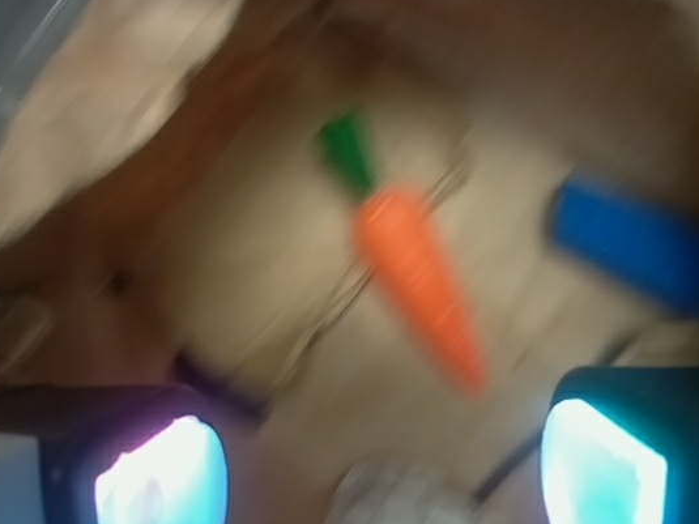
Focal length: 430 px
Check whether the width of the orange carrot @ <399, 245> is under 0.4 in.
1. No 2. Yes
1. No

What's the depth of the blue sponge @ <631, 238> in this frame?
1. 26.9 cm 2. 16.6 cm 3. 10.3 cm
2. 16.6 cm

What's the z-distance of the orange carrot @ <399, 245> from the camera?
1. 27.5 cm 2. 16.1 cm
2. 16.1 cm

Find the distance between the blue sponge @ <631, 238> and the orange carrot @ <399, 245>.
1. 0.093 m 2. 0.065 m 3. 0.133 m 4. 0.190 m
1. 0.093 m

